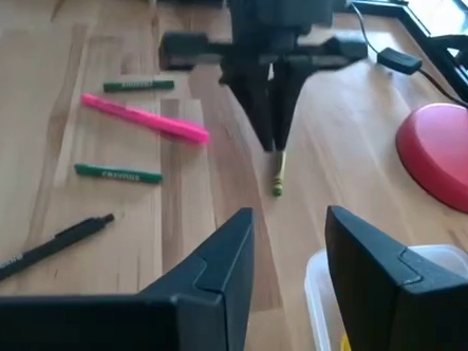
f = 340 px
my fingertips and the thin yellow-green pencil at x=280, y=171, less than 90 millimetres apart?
Nope

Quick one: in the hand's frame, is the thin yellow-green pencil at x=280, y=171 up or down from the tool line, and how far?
Down 69 millimetres

